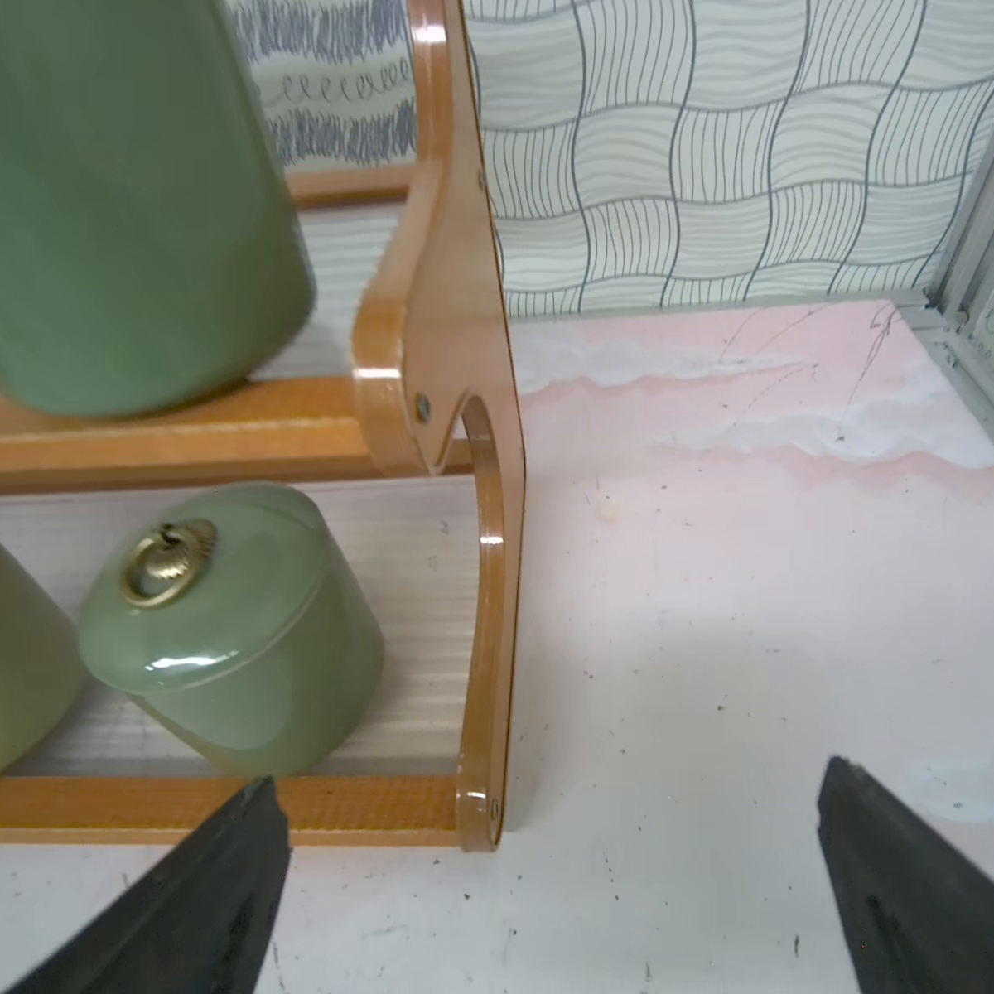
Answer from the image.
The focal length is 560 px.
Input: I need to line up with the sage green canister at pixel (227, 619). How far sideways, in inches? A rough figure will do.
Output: Left by 4 in.
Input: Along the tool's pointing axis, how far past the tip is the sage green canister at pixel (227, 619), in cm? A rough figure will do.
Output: 6 cm.
